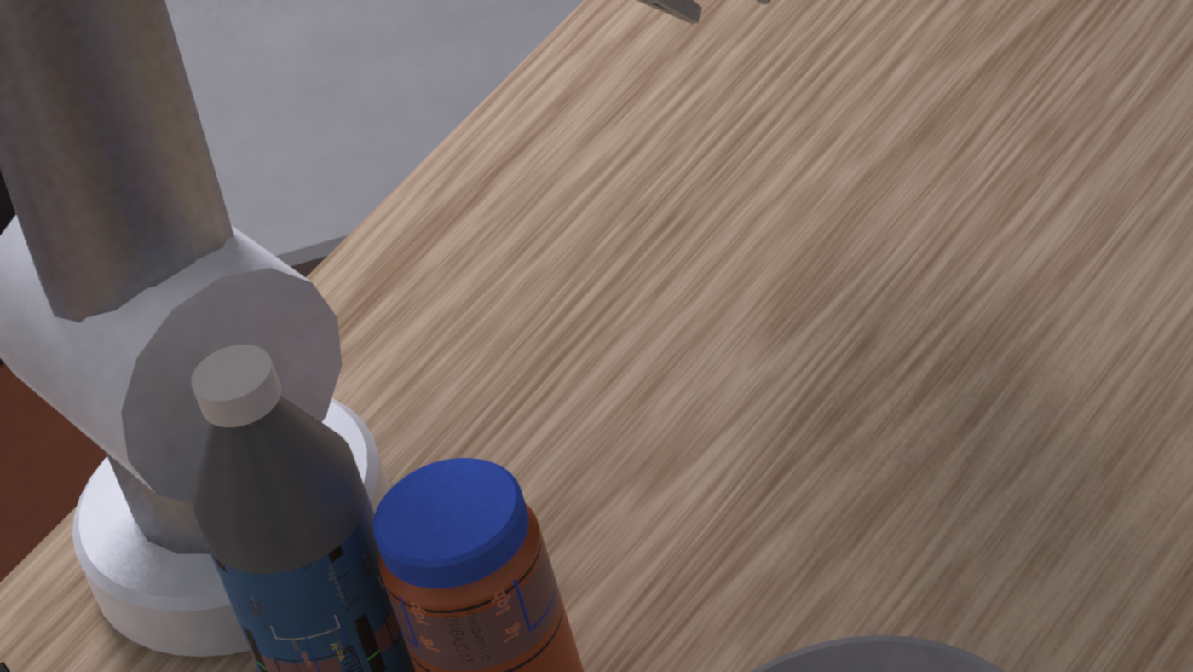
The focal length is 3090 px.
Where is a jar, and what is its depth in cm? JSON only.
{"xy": [471, 572], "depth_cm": 111.7}
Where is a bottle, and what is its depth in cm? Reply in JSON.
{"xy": [289, 526], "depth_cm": 112.7}
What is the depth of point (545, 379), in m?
1.353
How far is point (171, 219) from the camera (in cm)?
116.4
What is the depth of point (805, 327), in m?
1.344
